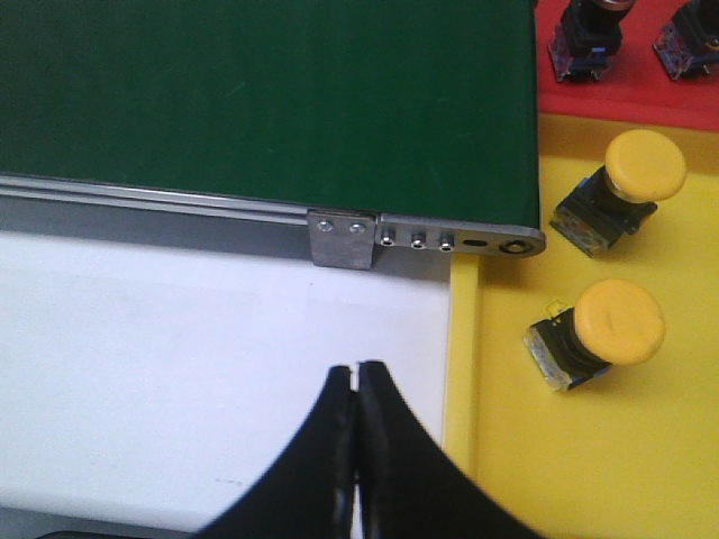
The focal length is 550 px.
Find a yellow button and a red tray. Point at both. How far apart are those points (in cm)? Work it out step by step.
Yellow button: at (620, 326), depth ≈ 23.6 cm
Red tray: at (637, 92), depth ≈ 37.5 cm
Offset in the image plane ≈ 15.9 cm
Depth offset = 37.5 - 23.6 = 13.9 cm
Distance = √(offset in the image plane² + depth offset²) = √(15.9² + 13.9²) = 21.1 cm
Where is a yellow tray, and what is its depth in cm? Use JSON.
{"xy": [612, 457], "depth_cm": 28.8}
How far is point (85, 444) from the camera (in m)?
0.284
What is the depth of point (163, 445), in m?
0.284
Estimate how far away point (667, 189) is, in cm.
26.3
